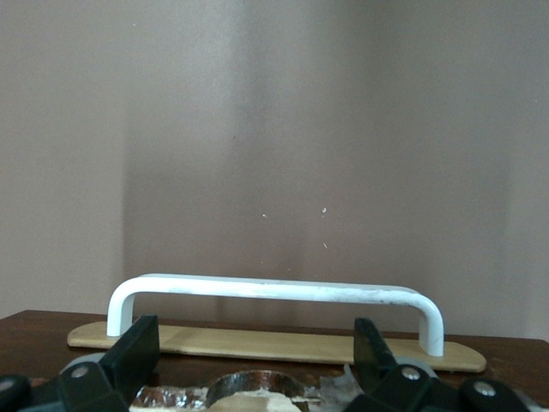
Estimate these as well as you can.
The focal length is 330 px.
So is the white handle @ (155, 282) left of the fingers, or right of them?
left

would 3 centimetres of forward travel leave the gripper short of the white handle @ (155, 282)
no

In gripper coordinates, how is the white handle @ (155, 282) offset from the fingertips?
5.4 centimetres left, 2.2 centimetres up and 1.3 centimetres forward

